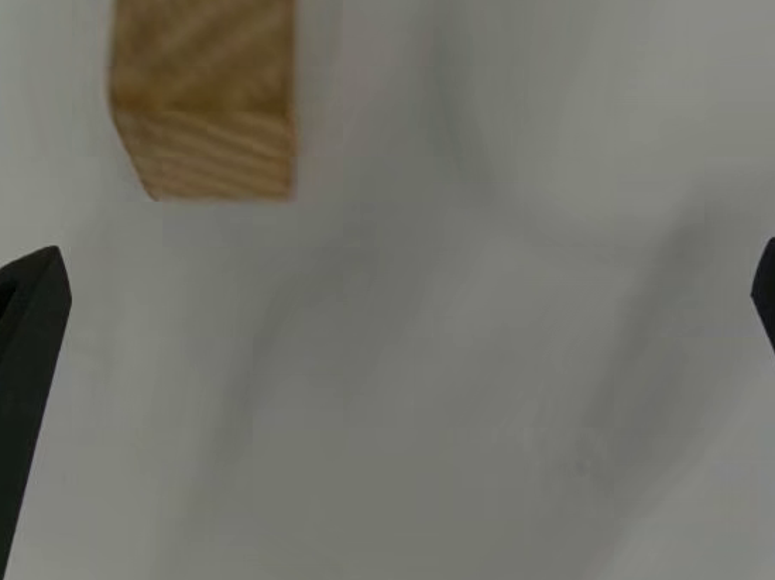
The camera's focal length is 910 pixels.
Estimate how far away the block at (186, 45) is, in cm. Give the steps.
Physical size ≈ 2.6 cm
Edge pixels: (109, 45), (295, 45)
Size in pixels = 295 − 109 = 186 px
Depth = focal length × physical size ÷ size in pixels = 910 × 2.6 ÷ 186 = 12.7 cm
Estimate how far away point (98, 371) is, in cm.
18.0
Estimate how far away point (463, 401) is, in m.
0.184
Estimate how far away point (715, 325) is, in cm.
17.5
